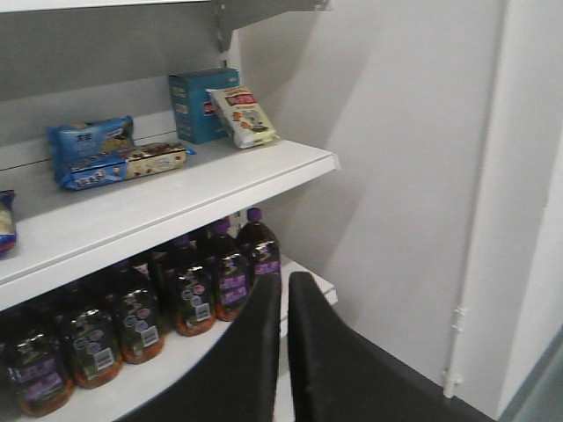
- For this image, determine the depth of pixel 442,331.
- 1038 mm
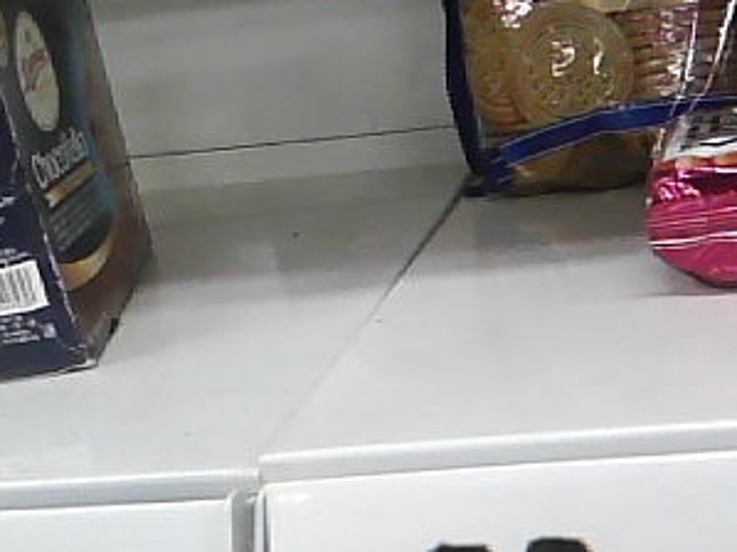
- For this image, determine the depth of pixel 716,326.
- 328 mm
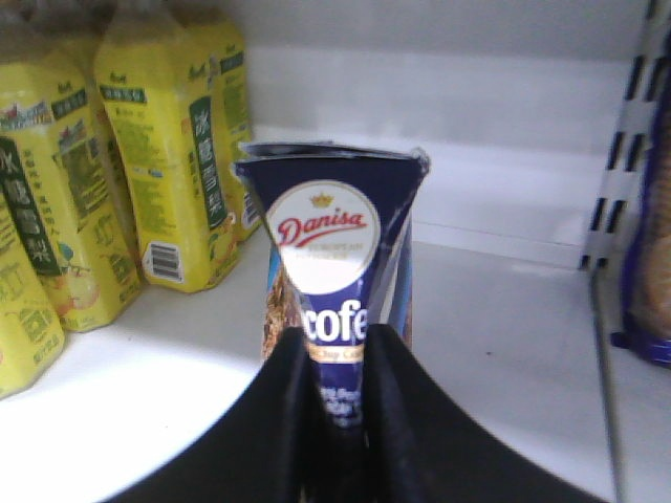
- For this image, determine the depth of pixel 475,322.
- 349 mm
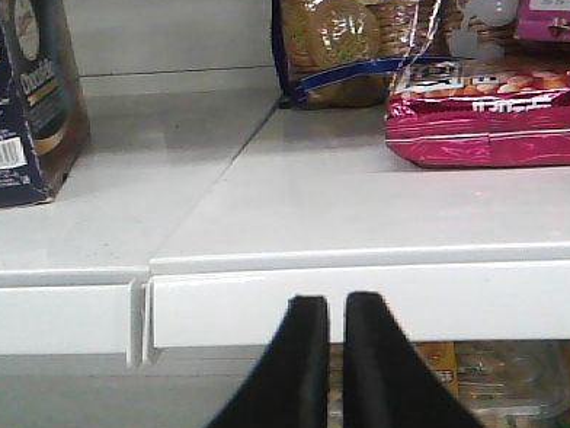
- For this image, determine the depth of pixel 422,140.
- 350 mm
